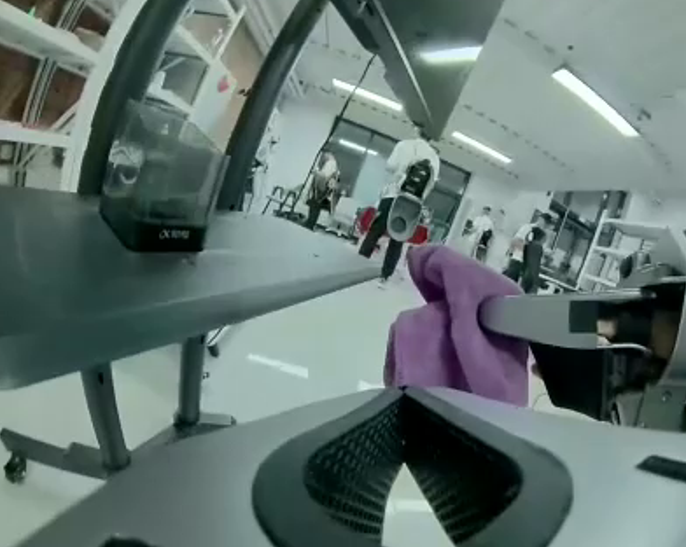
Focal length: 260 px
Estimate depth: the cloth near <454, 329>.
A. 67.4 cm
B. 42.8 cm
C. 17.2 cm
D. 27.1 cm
C. 17.2 cm
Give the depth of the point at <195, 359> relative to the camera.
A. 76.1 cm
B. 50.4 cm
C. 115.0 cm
B. 50.4 cm
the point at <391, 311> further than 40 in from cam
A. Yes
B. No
A. Yes
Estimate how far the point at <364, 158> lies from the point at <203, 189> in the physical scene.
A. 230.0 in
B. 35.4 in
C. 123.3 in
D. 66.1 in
A. 230.0 in
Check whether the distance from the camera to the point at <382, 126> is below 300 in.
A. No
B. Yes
B. Yes
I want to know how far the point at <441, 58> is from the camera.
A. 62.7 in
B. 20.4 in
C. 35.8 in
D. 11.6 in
B. 20.4 in
